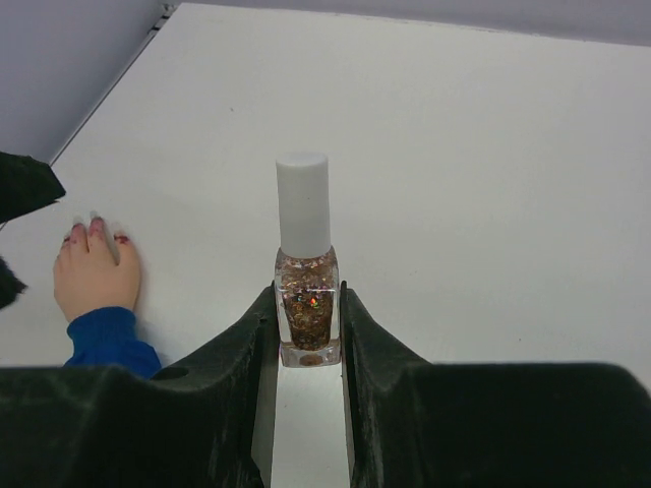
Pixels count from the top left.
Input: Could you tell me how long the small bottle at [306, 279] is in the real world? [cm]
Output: 6.7 cm
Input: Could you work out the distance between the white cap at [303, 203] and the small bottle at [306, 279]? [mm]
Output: 23 mm
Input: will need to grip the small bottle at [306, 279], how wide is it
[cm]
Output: 1.9 cm
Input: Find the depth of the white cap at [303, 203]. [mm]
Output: 116 mm
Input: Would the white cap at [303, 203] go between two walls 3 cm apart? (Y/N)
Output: Y
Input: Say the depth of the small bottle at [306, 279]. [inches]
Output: 4.7 in
